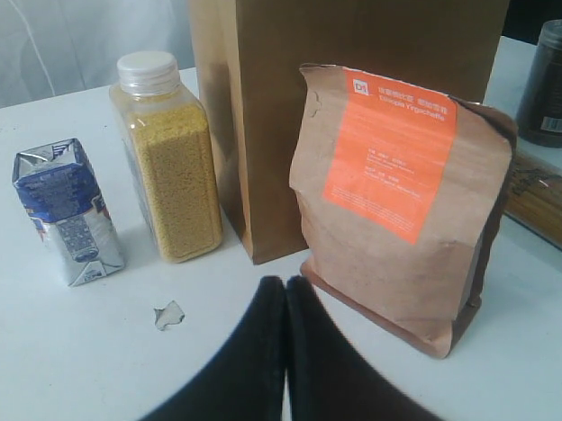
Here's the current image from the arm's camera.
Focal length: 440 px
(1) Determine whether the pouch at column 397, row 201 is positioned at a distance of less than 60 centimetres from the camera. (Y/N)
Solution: Y.
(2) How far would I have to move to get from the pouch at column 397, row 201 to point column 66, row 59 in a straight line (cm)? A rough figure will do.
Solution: 69 centimetres.
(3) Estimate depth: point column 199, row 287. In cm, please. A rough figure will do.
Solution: 35 centimetres.
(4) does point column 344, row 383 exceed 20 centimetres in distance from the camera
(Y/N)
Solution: N.
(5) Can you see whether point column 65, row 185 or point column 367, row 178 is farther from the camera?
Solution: Point column 65, row 185.
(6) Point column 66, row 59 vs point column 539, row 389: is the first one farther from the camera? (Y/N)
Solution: Y.
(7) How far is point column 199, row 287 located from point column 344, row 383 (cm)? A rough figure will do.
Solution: 29 centimetres.
